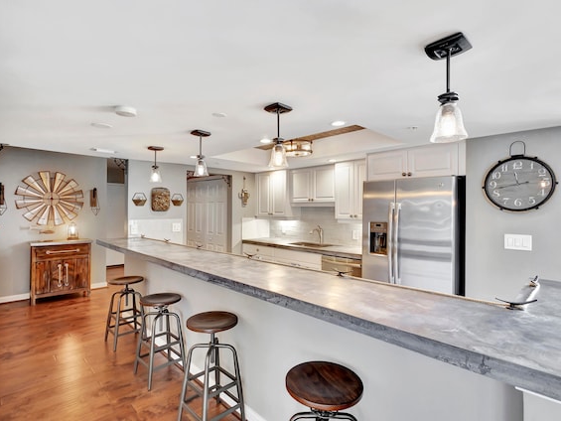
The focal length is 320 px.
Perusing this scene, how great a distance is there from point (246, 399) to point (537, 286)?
1.78 metres

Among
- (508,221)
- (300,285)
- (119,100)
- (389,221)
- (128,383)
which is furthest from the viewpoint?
(389,221)

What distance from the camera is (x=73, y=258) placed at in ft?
16.1

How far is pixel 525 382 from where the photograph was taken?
82 centimetres

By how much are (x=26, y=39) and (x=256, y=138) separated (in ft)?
6.91

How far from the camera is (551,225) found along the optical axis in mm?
2810

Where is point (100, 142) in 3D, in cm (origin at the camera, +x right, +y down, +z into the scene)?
(-196, -74, 350)

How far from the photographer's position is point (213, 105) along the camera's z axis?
2273 mm

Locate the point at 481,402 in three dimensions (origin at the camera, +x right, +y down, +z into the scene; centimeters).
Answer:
(69, 66, 113)

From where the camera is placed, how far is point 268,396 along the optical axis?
76.7 inches

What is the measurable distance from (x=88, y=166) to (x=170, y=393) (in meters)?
4.32

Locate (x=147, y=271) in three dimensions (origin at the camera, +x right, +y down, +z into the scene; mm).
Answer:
(-1459, 669, 3516)

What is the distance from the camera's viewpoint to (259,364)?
201cm

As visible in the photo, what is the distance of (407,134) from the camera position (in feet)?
10.0

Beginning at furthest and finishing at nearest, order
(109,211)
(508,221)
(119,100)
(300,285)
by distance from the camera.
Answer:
(109,211), (508,221), (119,100), (300,285)

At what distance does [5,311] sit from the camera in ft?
14.1

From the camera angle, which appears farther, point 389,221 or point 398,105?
point 389,221

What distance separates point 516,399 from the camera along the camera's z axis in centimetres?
106

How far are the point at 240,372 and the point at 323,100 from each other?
1.90 meters

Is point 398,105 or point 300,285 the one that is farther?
point 398,105

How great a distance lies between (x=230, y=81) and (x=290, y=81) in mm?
340

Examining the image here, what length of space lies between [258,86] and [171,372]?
2415mm

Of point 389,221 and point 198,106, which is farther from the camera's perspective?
point 389,221
